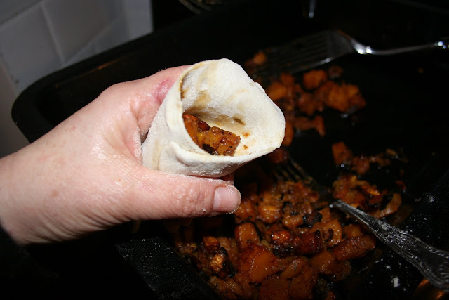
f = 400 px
Need to know the nearer one: the roasted sweet potato cube near (353, 247) or the metal fork near (326, 50).
=> The roasted sweet potato cube
how far away is the spot at pixel (191, 95) from the camera in this shot
(in m) Round it.
=> 0.17m
Can you measure the metal fork near (326, 50) to the roasted sweet potato cube near (353, 247) in m? Round it.
=> 0.19m
So is the spot at pixel (320, 3) further from the camera than 0.6m, would you say?
=> Nope
I need the actual distance from the spot at pixel (159, 11) to the spot at pixel (191, 95), not the on-screen one. (in m) Round it.
=> 0.27m
If you measured straight from the spot at pixel (255, 124) to the spot at pixel (320, 3) with a ruler, what would you get in m? Round it.
=> 0.24m
